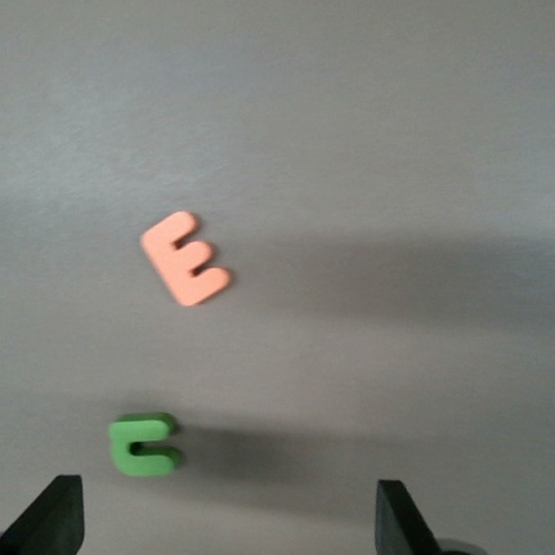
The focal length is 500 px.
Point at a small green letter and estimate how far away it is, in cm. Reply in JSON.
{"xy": [135, 460], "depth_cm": 19.9}
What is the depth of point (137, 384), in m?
0.201
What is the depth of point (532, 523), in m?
0.195
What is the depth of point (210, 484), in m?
0.205
